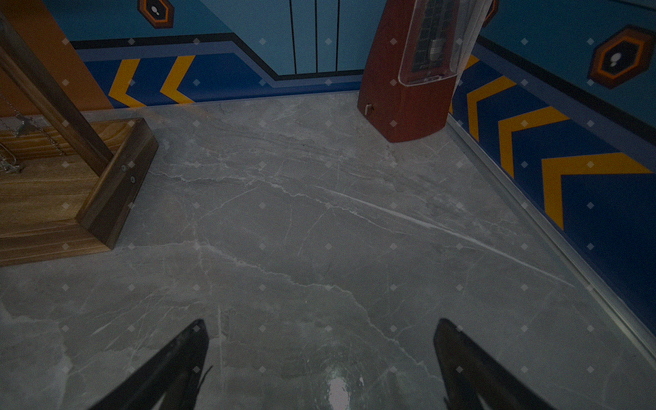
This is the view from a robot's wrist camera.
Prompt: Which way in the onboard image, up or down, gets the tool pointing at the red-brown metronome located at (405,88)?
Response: up

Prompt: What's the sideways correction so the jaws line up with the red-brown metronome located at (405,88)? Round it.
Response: right: 9 centimeters

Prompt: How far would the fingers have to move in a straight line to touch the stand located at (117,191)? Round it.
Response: 24 centimeters

